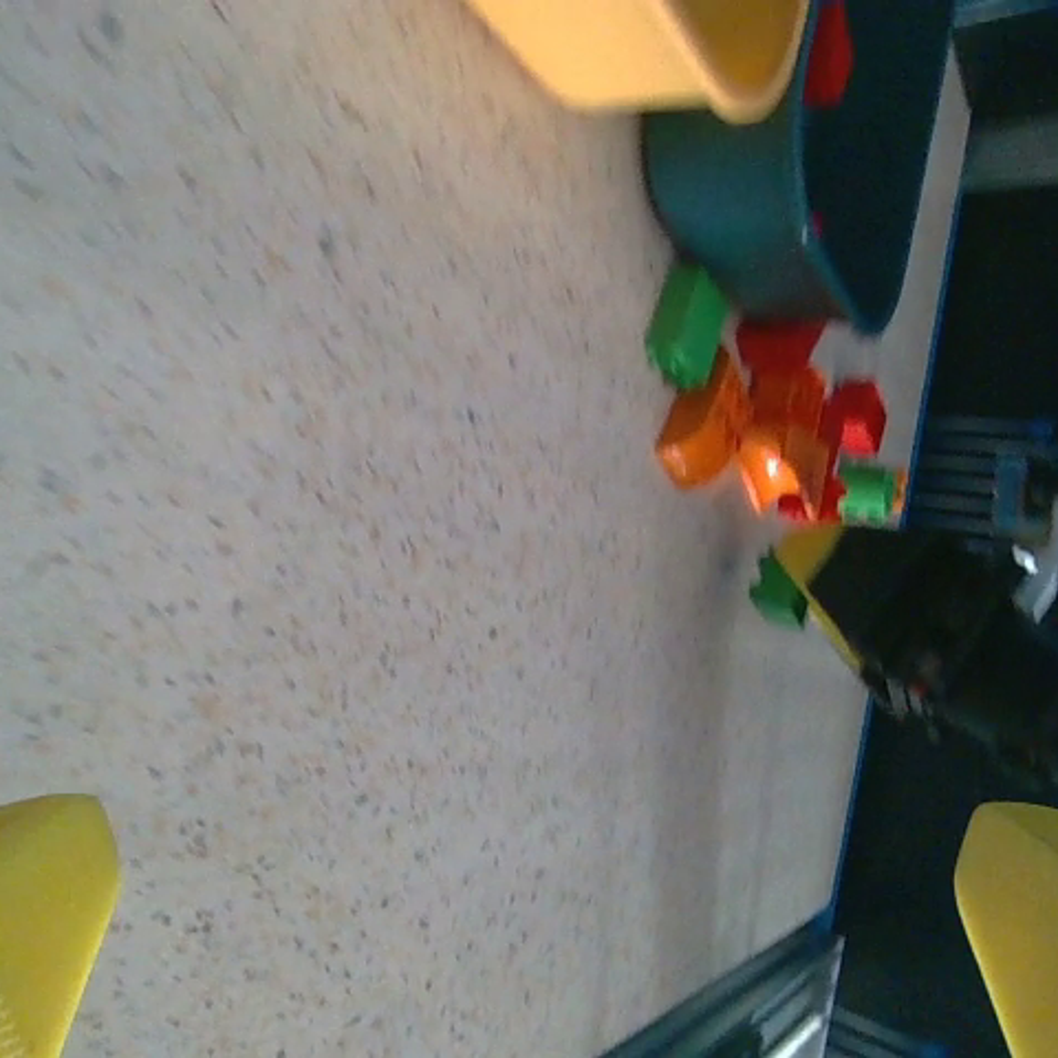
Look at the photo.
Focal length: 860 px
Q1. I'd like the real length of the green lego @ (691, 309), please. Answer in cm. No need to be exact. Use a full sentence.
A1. The maximum extent of the green lego @ (691, 309) is roughly 5cm.

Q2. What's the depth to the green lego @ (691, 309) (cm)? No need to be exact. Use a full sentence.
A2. From the look of it, the green lego @ (691, 309) is 35cm from the camera.

